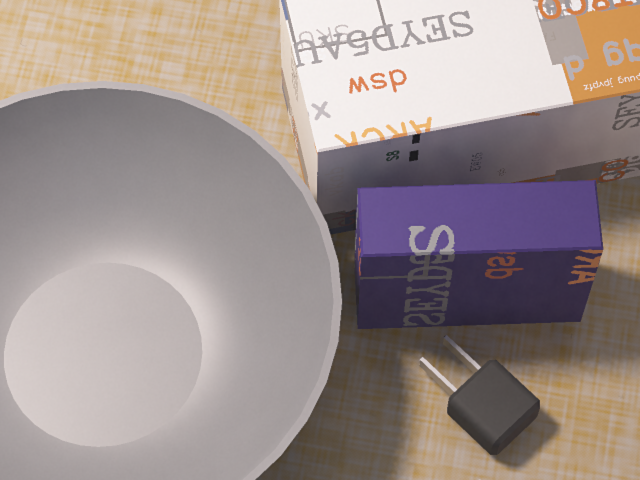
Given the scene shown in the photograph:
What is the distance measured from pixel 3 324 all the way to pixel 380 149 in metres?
0.159

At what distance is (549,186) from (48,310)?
19.6 cm

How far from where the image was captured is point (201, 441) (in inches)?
28.25

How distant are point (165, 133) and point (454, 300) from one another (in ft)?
0.412

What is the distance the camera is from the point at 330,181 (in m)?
0.721

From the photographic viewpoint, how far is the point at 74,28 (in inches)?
31.63

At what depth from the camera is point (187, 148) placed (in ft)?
2.429

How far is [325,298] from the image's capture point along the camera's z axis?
27.59 inches

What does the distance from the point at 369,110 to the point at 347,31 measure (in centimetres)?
3.4

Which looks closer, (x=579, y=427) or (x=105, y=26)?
(x=579, y=427)

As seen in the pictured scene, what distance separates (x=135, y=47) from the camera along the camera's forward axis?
0.800 metres

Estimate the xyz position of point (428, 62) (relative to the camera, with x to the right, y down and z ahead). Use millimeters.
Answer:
(39, -65, 714)

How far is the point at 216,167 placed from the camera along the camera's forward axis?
2.424ft

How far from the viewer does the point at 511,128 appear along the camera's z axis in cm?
71.4

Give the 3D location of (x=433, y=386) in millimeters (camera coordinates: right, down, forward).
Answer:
(43, 55, 737)

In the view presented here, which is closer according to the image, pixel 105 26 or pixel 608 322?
pixel 608 322
